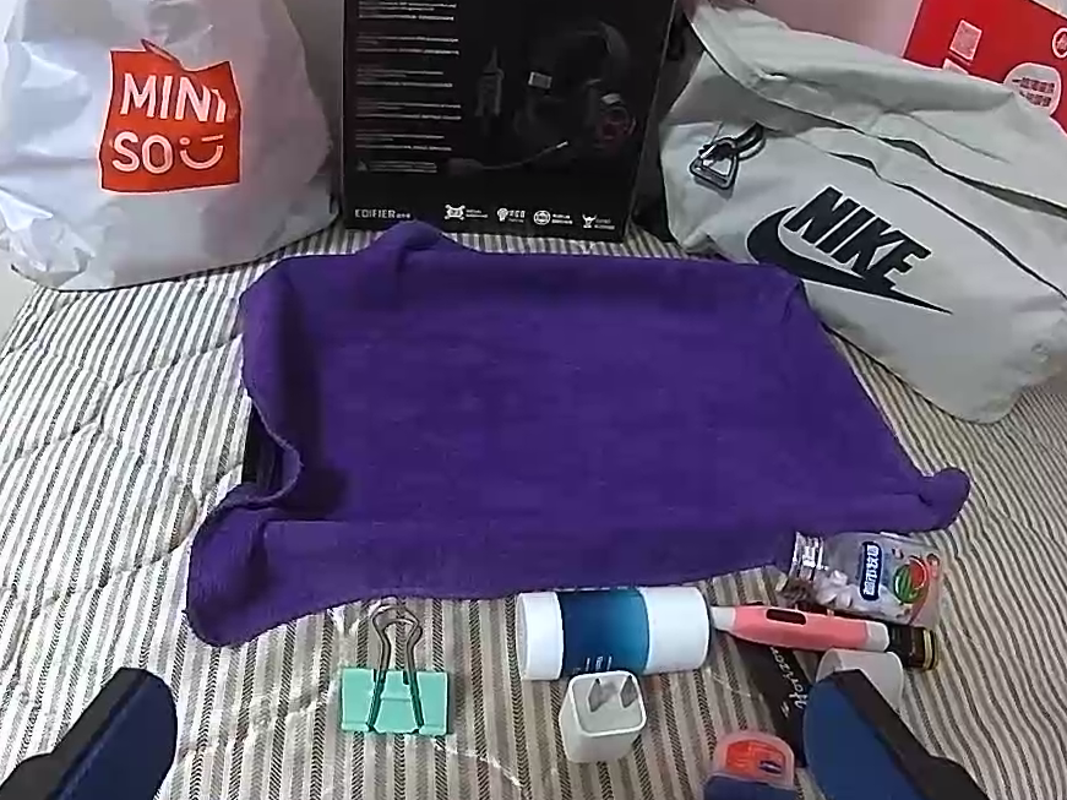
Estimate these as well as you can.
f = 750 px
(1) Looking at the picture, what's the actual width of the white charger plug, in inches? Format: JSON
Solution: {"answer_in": 1.3}
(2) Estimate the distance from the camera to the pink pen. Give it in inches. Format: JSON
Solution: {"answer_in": 11.7}
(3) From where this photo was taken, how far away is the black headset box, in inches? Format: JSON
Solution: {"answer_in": 17.5}
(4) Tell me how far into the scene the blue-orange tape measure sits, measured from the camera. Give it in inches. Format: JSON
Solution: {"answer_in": 10.0}
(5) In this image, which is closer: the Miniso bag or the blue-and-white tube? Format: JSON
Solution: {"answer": "blue-and-white tube"}
